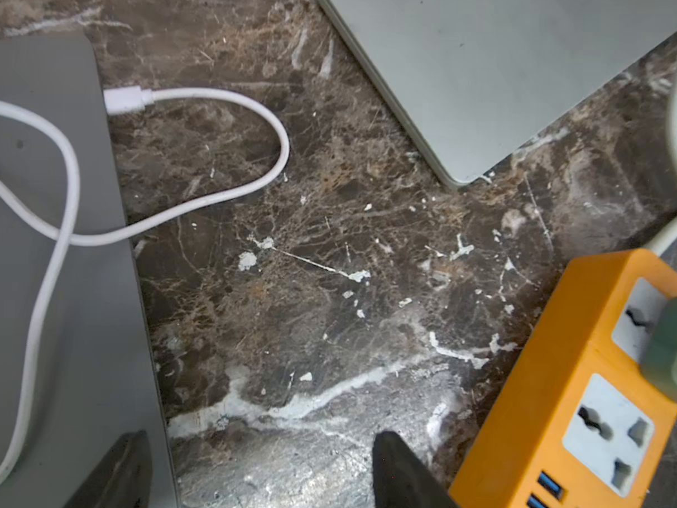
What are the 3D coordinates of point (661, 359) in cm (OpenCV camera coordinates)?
(12.9, 4.1, 19.1)

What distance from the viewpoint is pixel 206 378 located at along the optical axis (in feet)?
0.525

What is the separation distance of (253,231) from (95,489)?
123 mm

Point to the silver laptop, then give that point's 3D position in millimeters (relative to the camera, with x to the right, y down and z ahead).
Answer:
(508, 24), at (90, -120, 230)

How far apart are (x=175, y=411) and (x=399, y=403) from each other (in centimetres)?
10.3

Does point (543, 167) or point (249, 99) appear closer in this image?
point (249, 99)

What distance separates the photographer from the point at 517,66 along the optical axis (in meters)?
0.227

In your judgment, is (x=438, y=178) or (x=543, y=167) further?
(x=543, y=167)

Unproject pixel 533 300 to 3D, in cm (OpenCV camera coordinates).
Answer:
(9.6, 2.2, 22.2)

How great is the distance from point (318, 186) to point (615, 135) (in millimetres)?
186

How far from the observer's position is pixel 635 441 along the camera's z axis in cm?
19.1

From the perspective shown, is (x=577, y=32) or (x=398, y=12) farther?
(x=577, y=32)

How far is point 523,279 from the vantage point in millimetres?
223

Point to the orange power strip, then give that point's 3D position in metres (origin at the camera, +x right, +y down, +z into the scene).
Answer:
(549, 427), at (0.082, 0.066, 0.178)

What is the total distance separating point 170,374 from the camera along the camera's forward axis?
0.508 ft

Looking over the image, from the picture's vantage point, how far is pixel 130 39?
0.170 m

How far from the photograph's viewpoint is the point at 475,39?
0.221 metres

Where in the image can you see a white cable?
(286, 144)

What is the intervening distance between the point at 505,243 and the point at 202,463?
0.182 m

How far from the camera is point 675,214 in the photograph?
264 mm
